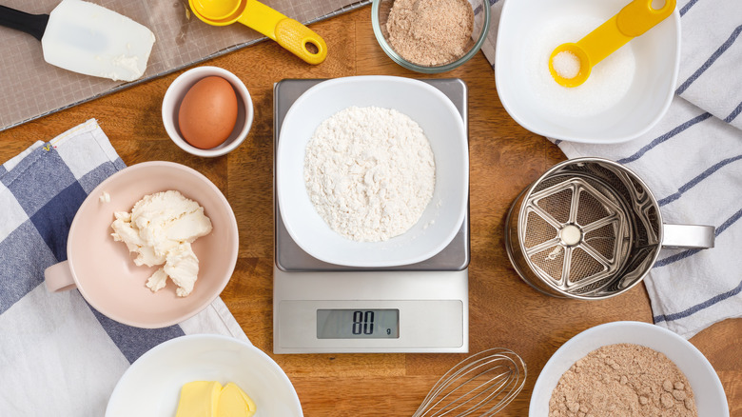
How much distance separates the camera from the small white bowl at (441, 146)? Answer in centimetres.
~51.0 cm.

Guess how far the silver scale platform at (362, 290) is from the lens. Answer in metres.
~0.558 m.

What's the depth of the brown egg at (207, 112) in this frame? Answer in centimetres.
~52.3 cm.

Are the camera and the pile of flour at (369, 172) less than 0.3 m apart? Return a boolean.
False

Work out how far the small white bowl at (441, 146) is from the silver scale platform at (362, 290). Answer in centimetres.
~13.4 cm.

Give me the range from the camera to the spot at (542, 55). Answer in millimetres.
~563 mm.

